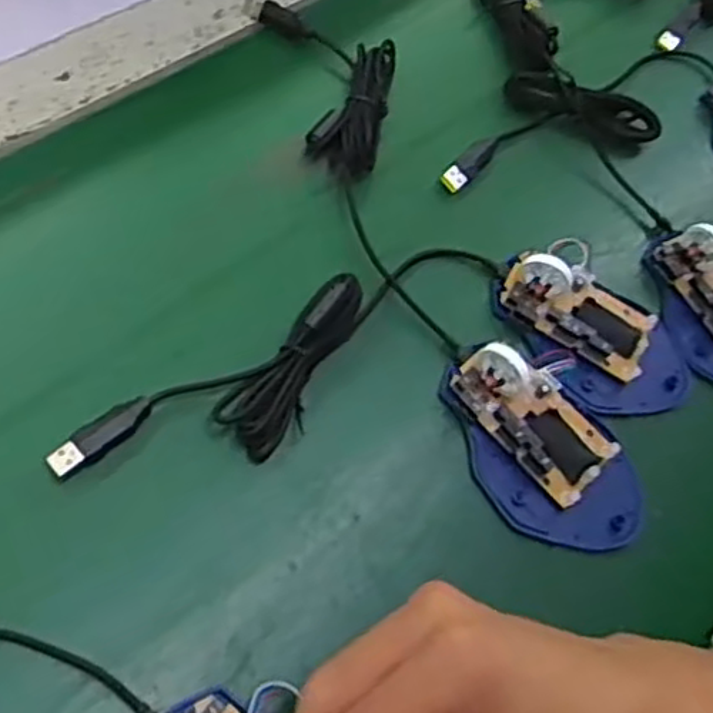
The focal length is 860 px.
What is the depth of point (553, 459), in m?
0.39
